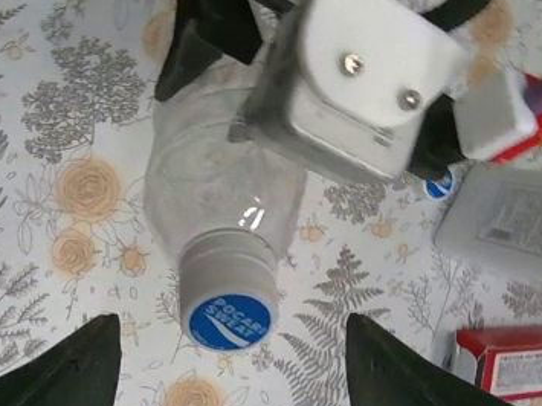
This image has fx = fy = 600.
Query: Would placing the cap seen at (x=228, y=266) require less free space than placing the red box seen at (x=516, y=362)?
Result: Yes.
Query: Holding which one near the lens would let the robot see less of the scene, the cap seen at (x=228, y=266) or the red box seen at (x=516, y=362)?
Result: The red box.
